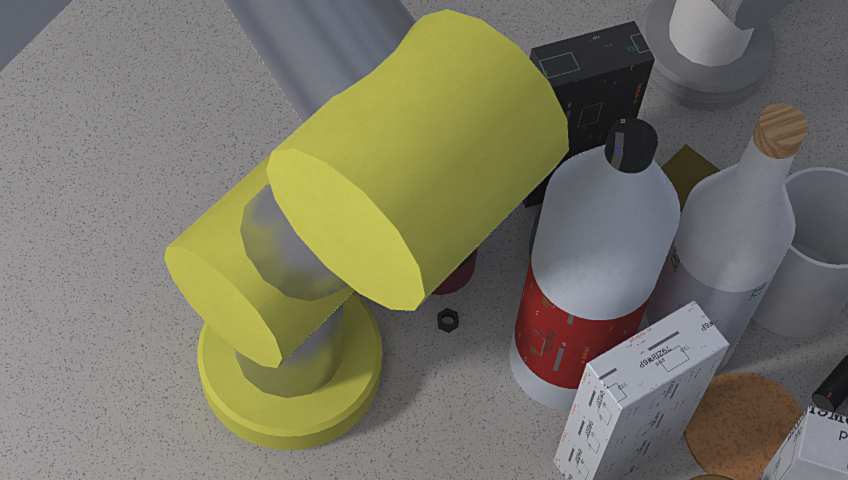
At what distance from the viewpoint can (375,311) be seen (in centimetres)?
117.1

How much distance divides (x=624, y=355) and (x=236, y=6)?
345mm

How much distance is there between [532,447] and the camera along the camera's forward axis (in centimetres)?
112.1

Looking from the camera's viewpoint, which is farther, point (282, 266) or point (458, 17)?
point (282, 266)

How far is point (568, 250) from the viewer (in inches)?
37.12

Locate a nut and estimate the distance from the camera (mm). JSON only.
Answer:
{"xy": [447, 314], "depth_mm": 1168}

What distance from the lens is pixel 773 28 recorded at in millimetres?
1331

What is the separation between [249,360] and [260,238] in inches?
7.65

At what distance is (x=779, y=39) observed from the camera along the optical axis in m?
1.325

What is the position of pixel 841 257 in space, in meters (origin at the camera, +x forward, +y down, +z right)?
(1.187, 0.014, 0.334)

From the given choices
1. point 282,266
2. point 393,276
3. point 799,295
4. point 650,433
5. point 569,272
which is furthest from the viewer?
point 799,295

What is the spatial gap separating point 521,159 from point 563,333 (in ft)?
1.048

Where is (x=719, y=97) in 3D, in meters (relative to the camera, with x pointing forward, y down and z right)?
(1.261, -0.121, 0.251)

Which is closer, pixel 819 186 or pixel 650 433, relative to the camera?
pixel 650 433

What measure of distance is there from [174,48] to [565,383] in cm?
46.3

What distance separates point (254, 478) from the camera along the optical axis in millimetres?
1098

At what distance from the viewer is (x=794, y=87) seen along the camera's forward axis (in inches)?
51.16

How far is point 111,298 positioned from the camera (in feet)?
3.825
